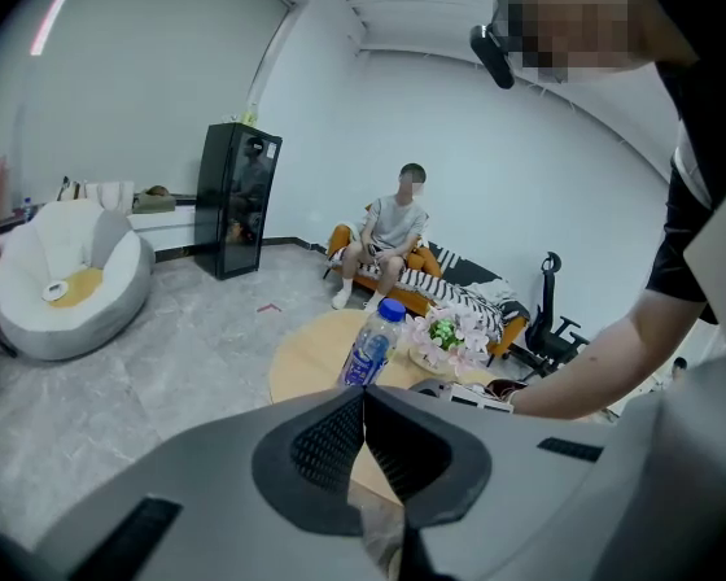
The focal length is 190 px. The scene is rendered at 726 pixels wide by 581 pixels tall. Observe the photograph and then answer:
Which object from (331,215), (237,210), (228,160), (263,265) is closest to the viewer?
(228,160)

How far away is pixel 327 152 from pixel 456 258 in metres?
1.932

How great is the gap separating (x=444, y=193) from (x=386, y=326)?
194.7cm

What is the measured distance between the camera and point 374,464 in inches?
10.10

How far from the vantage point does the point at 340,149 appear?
2.008m

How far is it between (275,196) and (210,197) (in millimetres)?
921

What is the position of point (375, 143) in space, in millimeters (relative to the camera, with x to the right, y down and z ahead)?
(139, -1616, 1860)

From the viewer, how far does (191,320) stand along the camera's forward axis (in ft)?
2.759

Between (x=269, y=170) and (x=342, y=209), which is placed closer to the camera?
(x=269, y=170)

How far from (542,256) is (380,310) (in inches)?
84.39

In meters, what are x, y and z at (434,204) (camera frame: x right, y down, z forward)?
(0.728, -0.873, 1.833)

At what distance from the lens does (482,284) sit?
1.702 meters

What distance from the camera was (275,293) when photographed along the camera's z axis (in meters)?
1.358

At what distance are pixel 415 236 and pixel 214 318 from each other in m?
1.437

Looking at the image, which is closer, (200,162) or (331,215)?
(200,162)

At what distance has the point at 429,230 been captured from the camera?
75.67 inches

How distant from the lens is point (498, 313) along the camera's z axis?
142.3 cm

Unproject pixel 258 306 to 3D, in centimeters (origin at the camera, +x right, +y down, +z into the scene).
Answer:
(-66.5, 10.4, 116.4)

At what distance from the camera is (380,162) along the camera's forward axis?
1908 mm

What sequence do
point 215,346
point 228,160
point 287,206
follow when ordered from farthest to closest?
point 287,206 → point 228,160 → point 215,346

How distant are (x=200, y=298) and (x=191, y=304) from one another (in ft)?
0.245

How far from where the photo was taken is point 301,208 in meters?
2.255
